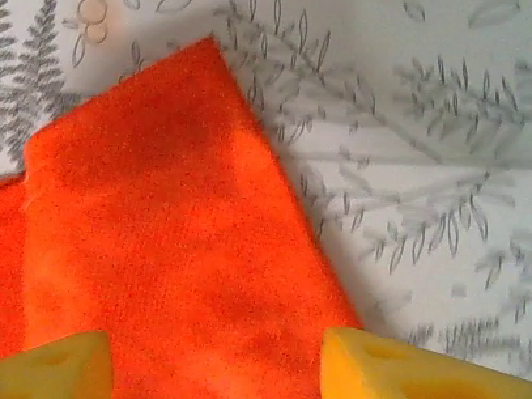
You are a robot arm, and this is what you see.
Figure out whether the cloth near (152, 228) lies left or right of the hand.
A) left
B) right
A)
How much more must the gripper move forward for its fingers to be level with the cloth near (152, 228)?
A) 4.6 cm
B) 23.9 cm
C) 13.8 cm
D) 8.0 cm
A)
